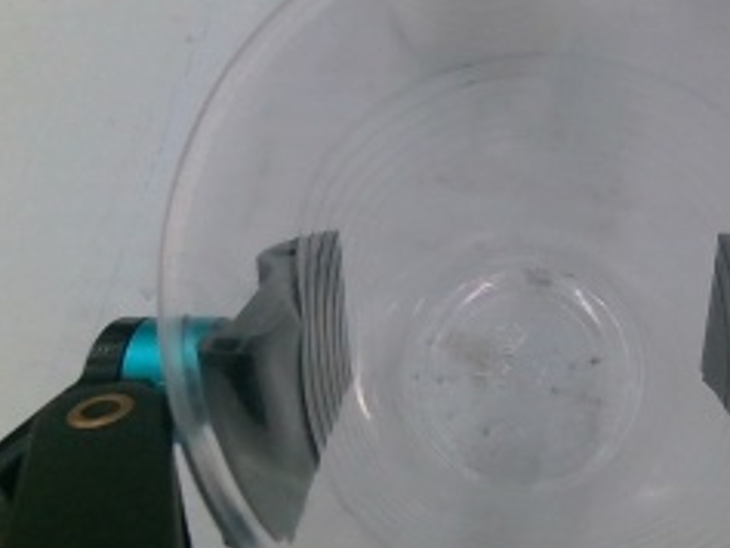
Q1. Kindly provide the distance between the spot at (596,235) and the spot at (26,180).
Options: 406 millimetres | 206 millimetres
A1. 206 millimetres

Q2. Kindly provide the distance between the spot at (121,127) and the spot at (497,287).
Options: 330 millimetres | 638 millimetres | 171 millimetres | 1232 millimetres
A2. 171 millimetres

Q3. Kindly provide the distance between the spot at (485,306) and the spot at (429,309). No need to be exact.
A3. 12 millimetres

